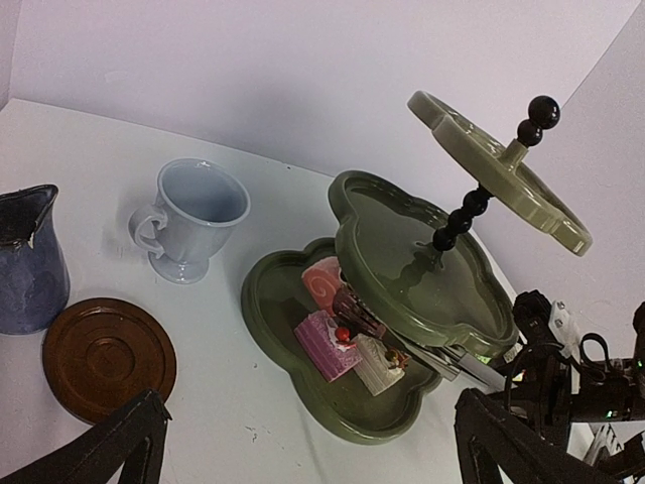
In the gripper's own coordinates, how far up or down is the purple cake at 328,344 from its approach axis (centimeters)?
Down: 14.1 cm
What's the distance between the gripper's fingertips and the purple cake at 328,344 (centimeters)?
23.0 cm
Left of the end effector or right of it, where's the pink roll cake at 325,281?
Right
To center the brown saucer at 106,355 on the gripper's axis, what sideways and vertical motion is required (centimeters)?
Left: 16.1 cm, down: 9.1 cm
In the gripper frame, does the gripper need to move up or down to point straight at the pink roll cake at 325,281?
Down
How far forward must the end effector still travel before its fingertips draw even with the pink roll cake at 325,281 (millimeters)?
235 mm
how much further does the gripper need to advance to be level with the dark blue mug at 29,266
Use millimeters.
92 mm
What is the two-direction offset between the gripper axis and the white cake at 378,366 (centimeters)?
Right: 6.7 cm, down: 17.5 cm
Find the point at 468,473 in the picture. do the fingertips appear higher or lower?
Higher
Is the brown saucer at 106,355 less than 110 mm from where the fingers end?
No
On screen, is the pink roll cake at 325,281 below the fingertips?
No
